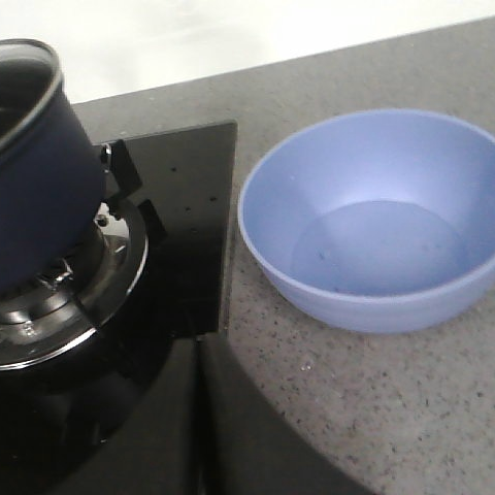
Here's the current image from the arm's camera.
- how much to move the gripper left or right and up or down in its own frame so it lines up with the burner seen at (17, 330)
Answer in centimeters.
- The sideways and vertical offset from the gripper's axis to the burner seen at (17, 330) is 12.9 cm to the left and 11.7 cm down.
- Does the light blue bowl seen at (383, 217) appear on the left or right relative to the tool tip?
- Pretty sure it's right.
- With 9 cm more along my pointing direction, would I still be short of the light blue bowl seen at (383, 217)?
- yes
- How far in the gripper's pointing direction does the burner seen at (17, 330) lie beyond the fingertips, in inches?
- About 8.5 in, forward only.
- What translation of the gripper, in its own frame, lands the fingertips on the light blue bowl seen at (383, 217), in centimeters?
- You'd move 12.4 cm to the right, 3.7 cm down and 22.4 cm forward.
